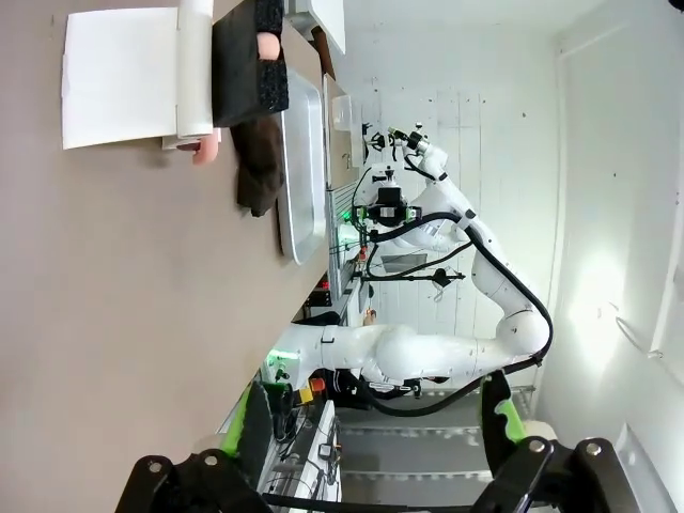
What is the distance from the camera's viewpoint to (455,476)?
328.3 centimetres

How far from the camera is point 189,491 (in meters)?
0.08

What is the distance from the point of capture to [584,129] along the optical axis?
271.9cm

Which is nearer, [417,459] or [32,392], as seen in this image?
[32,392]

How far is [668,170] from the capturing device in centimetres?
162.7

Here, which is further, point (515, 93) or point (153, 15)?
point (515, 93)

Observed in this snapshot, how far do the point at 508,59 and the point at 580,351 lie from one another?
273.6cm

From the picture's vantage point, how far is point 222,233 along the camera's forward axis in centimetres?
46.7

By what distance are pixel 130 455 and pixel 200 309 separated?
0.598 ft

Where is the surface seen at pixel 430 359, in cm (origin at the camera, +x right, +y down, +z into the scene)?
(20.8, 23.0, 88.1)

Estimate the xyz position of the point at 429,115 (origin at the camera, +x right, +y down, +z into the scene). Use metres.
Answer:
(0.818, -1.372, 3.406)

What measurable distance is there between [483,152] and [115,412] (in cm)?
365.0

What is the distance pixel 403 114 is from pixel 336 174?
1647 millimetres

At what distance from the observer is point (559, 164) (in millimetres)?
3229

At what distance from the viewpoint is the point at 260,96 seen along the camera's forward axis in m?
0.21

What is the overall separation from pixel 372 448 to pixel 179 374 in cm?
399.4

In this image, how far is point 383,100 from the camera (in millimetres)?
3459

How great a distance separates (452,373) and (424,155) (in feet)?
4.55

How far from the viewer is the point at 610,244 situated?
7.878 feet

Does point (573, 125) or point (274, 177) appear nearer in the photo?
point (274, 177)

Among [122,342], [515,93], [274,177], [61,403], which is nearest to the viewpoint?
[61,403]

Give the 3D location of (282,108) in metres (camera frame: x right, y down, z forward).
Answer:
(-0.036, -0.095, 0.224)

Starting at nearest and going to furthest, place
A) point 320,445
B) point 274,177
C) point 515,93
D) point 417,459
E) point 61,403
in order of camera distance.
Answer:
point 61,403 < point 274,177 < point 320,445 < point 515,93 < point 417,459
